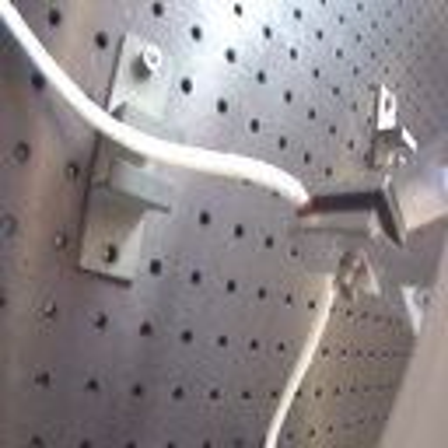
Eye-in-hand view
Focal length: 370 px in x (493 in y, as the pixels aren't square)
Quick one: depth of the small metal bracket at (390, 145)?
30 centimeters
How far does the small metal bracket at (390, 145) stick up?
3 centimeters
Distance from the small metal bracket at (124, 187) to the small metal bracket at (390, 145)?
25 centimeters
